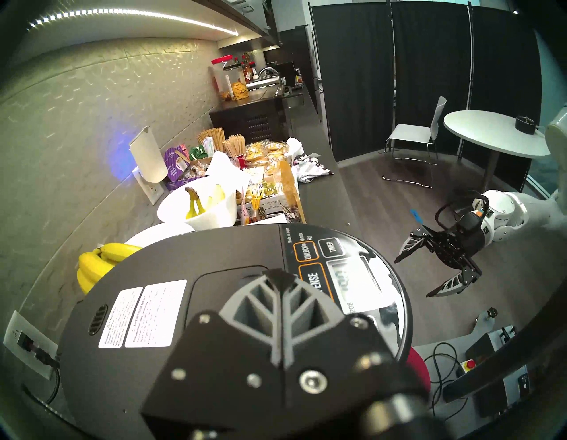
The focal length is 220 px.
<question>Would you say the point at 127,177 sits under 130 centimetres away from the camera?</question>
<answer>Yes</answer>
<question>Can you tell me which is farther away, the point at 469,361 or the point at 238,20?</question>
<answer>From the camera's viewpoint, the farther of the point at 469,361 and the point at 238,20 is the point at 469,361.</answer>
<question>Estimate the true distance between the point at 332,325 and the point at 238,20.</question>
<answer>The distance from the point at 332,325 to the point at 238,20 is 92.8 centimetres.</answer>
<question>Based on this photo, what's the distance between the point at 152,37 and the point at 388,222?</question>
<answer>From the point at 152,37 to the point at 388,222 it is 204.9 centimetres.</answer>
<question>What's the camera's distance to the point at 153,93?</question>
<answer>Looking through the camera, the point at 153,93 is about 66.4 centimetres away.</answer>
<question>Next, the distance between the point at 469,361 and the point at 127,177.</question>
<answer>Going straight from the point at 469,361 to the point at 127,177 covers 157.0 centimetres.</answer>
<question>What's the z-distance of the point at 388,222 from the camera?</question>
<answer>The camera is separated from the point at 388,222 by 191.2 centimetres.</answer>
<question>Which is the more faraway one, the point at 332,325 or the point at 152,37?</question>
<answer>From the camera's viewpoint, the farther of the point at 332,325 and the point at 152,37 is the point at 152,37.</answer>
